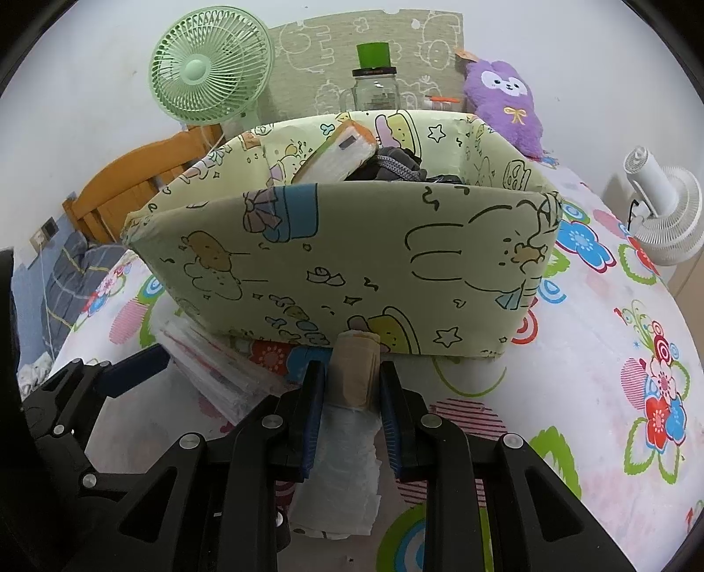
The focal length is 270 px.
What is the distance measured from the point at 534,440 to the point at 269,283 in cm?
15.0

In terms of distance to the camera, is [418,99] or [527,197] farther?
[418,99]

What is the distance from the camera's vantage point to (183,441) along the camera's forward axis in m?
0.063

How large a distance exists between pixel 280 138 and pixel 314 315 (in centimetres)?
16.7

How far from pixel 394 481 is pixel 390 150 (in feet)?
0.586

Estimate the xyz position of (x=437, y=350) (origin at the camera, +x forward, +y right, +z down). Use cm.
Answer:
(13.1, 4.4, 2.5)

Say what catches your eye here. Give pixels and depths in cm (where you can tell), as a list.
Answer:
- purple plush toy (507,100): 30.2 cm
- white tissue pack (338,153): 13.4 cm
- box (352,264): 9.7 cm
- tan-topped roll (352,378): 10.9 cm
- white fan (664,211)

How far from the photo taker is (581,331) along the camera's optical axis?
5.20 inches

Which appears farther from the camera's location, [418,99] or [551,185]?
[418,99]

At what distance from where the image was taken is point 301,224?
8.6 centimetres

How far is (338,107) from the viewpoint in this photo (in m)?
0.465

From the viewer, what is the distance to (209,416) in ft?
0.441

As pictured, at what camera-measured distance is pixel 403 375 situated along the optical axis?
137 millimetres

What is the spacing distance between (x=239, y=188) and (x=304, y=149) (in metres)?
0.064

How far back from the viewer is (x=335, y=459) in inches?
3.67

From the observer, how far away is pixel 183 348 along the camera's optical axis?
0.161 metres

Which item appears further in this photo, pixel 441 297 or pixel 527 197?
pixel 441 297

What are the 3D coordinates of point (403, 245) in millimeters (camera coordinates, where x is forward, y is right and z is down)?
(86, 18, -18)
